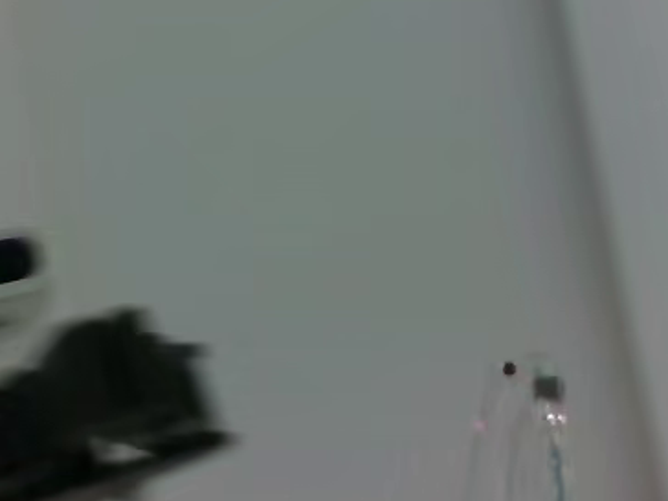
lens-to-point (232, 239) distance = 74 centimeters.
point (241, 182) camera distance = 74 centimeters.
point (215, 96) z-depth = 73 centimeters.
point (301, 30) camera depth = 74 centimeters.
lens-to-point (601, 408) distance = 82 centimeters.
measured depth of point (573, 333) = 81 centimeters.
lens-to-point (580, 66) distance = 79 centimeters.
